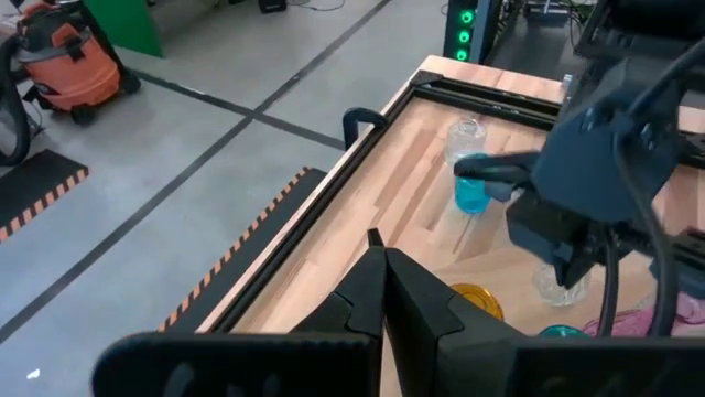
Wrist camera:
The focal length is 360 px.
The distance between the lens and pixel column 259, row 73 is 265 cm.
From the camera's viewpoint, the closer of pixel column 24, row 49 and pixel column 649, row 127 is pixel column 649, row 127.
Between pixel column 179, row 194 and pixel column 304, row 208, the more distant from the lens is pixel column 179, row 194.
Along the camera's viewing axis, pixel column 129, row 204 is 189 cm out.
The direct distance between pixel column 304, row 208 and pixel column 179, row 194 works out to 154 cm.
The camera is separated from pixel column 653, row 171 by 17 cm.
A string stretched from pixel column 129, row 204 to pixel column 259, row 73 would measure 133 cm.
The real-world distance between pixel column 649, row 127 and pixel column 653, row 171 is approximately 2 cm.
